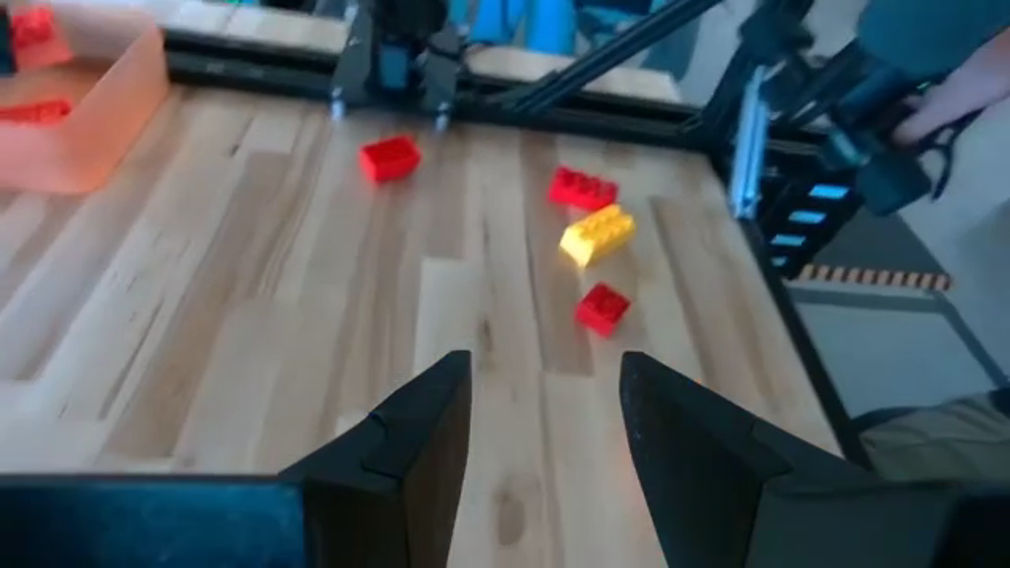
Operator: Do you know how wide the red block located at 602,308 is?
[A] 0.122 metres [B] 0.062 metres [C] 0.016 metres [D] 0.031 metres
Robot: D
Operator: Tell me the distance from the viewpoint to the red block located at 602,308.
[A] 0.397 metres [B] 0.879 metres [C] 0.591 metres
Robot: A
